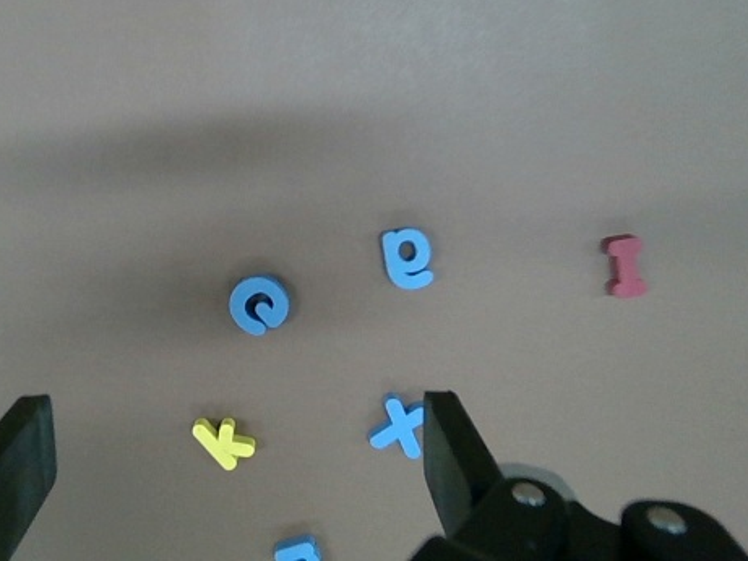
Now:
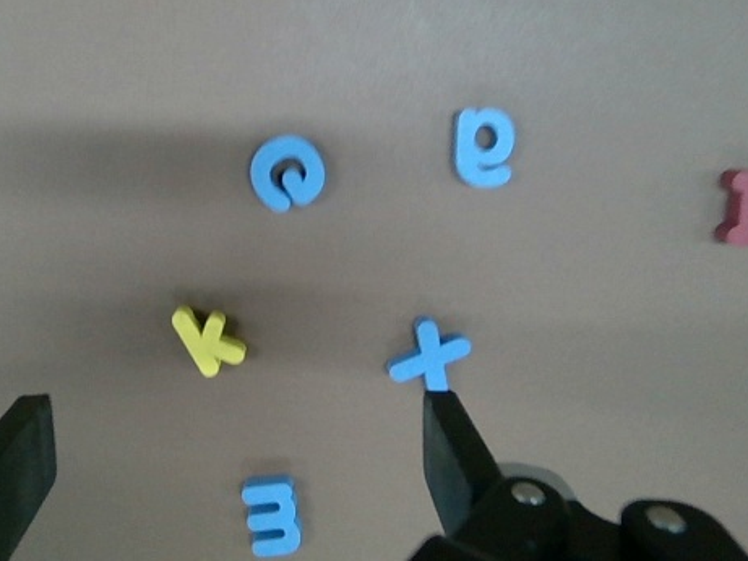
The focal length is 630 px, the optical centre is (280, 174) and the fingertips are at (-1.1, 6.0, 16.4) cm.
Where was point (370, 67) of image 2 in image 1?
[307, 211]
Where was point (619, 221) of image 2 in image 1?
[527, 293]
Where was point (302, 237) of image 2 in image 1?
[280, 349]
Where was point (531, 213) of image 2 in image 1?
[456, 299]
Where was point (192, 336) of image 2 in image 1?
[210, 441]
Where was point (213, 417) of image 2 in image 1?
[239, 500]
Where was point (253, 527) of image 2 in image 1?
out of view
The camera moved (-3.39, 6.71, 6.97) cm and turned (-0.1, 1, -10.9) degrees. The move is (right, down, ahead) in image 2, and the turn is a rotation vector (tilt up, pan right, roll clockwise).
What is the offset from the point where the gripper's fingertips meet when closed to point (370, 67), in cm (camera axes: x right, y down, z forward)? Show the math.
Match in image 1: (307, 211)
Lens distortion: small
Corrected for the turn = (307, 211) rotated by (0.1, -1, 10.9) degrees = (289, 213)
Shift in y = 213 - 67 = 146 px
Pixels from centre = 213 - 174 = 39 px
Depth = (focal length * move down - pixels from centre * move ahead) / shift = (630 * 6.71 - 39 * 6.97) / 146 = (4227.3 - 271.83) / 146 = 3955.47 / 146 = 27.1 cm
Right of the camera = (x - centre x) * depth / focal length = (370 - 280) * 27.1 / 630 = 3.9 cm
Down from the camera = (y - centre y) * depth / focal length = (67 - 174) * 27.1 / 630 = -4.6 cm
Offset = (right, down, depth) - fingertips = (3.9, -4.6, 27.1) - (-1.1, 6.0, 16.4) = (5.0, -10.6, 10.7) cm
Would closing now pinch that exact spot? no
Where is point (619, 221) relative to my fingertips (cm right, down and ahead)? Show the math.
Match in image 1: (527, 293)
Lens distortion: small
Corrected for the turn = (527, 293) rotated by (0.1, -1, 10.9) degrees = (488, 334)
Shift in x = 488 - 619 = -131 px
Pixels from centre = 488 - 280 = 208 px
Depth = (focal length * move right - pixels from centre * move ahead) / shift = (630 * (-3.39) - 208 * 6.97) / (-131) = (-2135.7 - 1449.76) / (-131) = -3585.46 / (-131) = 27.4 cm
Right of the camera: about 14.9 cm
Down from the camera: about 2.1 cm
Offset = (right, down, depth) - fingertips = (14.9, 2.1, 27.4) - (-1.1, 6.0, 16.4) = (16.0, -3.9, 11.0) cm
Would closing now pinch that exact spot? no
